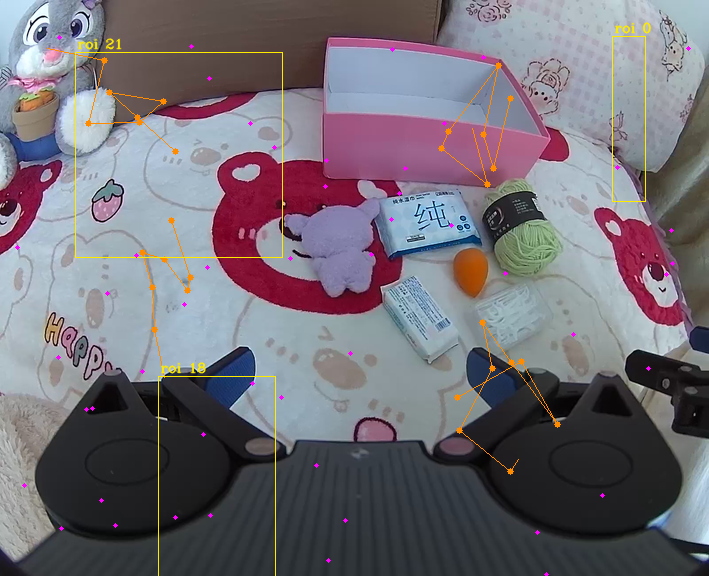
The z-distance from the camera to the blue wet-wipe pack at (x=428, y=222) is 385 mm.
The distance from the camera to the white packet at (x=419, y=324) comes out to 320 mm.
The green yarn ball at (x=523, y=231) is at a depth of 333 mm.
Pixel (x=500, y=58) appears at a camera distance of 434 mm.
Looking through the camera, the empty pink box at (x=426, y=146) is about 367 mm away.
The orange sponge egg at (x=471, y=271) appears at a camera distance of 346 mm.
